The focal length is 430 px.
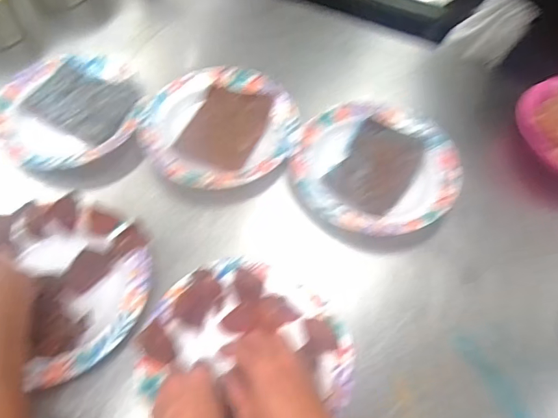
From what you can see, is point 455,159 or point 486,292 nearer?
point 486,292

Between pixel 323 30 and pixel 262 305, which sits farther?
pixel 323 30

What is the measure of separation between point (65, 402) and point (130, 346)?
0.09m

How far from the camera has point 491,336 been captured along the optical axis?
0.57 m

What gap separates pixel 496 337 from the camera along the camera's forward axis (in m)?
0.57

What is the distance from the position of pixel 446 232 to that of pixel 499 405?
233 millimetres

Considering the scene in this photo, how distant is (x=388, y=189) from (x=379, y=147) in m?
0.08

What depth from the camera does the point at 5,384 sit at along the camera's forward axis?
0.40 m

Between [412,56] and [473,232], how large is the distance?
43.0 cm

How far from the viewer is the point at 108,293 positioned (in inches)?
21.79

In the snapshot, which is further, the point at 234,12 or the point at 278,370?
the point at 234,12

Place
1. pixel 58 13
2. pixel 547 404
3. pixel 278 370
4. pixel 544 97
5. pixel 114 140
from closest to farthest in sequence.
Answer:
pixel 278 370 < pixel 547 404 < pixel 114 140 < pixel 544 97 < pixel 58 13

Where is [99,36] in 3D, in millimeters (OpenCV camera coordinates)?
(-378, -362, 875)

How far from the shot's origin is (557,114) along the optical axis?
2.242ft

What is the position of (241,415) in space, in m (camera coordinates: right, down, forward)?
(-0.037, 0.200, 0.414)

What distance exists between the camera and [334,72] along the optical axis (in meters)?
0.91

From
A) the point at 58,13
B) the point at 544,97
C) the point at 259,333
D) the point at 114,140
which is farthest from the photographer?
the point at 58,13

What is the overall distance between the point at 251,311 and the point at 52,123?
0.47m

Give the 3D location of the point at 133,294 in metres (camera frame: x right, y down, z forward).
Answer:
(-0.190, 0.111, 0.546)

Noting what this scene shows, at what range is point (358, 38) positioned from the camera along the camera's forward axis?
2.947 feet

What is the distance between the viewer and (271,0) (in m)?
0.94

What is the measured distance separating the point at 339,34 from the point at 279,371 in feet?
2.37

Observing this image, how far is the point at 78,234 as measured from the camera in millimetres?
594
